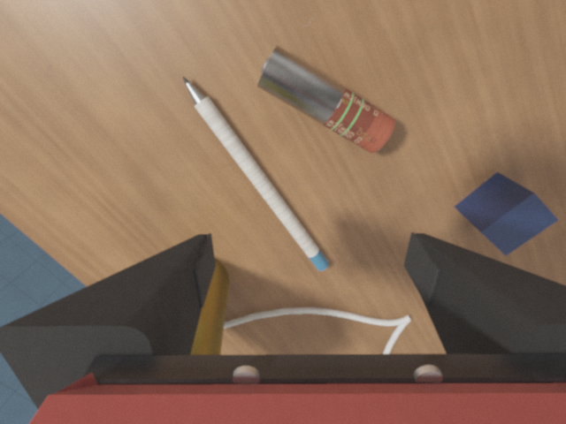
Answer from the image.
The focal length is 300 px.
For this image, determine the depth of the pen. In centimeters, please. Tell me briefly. Roughly 17.7 centimeters from the viewpoint.
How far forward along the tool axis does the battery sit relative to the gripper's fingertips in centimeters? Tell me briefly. The battery: 6.2 centimeters.
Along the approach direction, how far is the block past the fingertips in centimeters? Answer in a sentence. I'd say 4.9 centimeters.
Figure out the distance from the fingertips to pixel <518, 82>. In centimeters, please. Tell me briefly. Approximately 14.7 centimeters.
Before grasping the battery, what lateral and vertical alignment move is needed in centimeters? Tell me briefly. Just 1.0 centimeters right and 4.3 centimeters up.
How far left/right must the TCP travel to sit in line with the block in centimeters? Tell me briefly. Probably 10.7 centimeters right.
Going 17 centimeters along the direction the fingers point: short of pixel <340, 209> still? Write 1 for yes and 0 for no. 0
